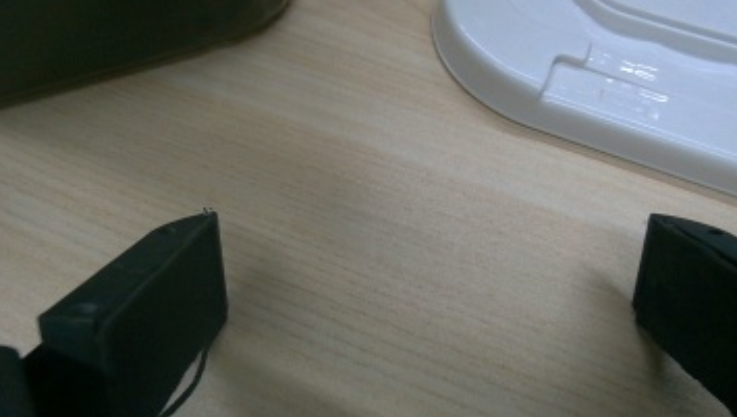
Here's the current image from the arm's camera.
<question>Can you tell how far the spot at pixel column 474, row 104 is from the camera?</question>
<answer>Close to 0.125 m.</answer>
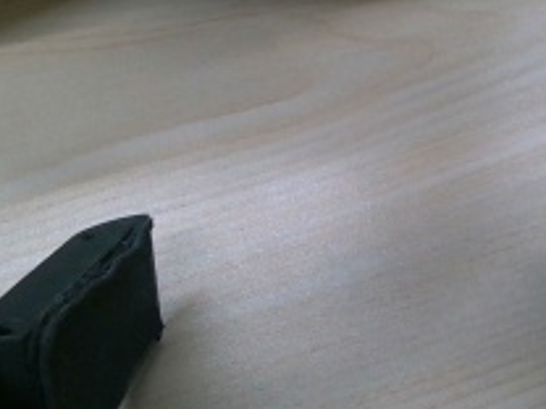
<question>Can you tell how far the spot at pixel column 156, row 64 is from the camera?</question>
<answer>Close to 0.138 m.</answer>
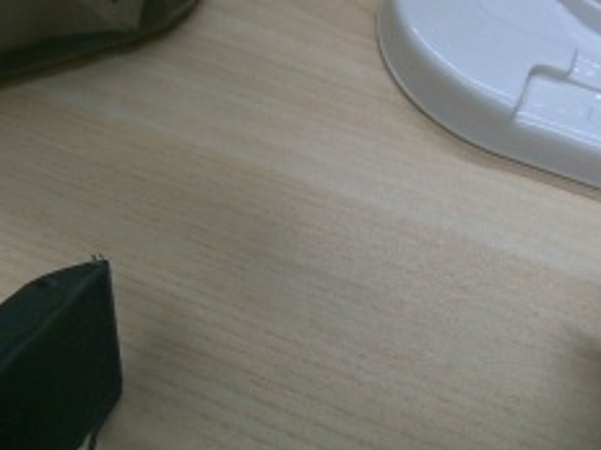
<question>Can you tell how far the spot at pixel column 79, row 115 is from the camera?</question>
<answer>Close to 0.132 m.</answer>
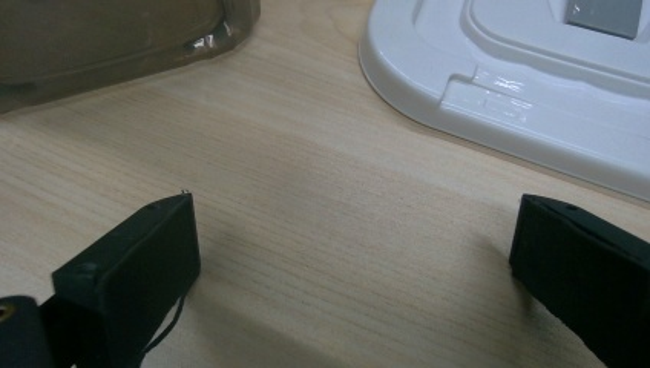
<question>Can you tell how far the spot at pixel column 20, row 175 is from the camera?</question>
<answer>Close to 0.114 m.</answer>
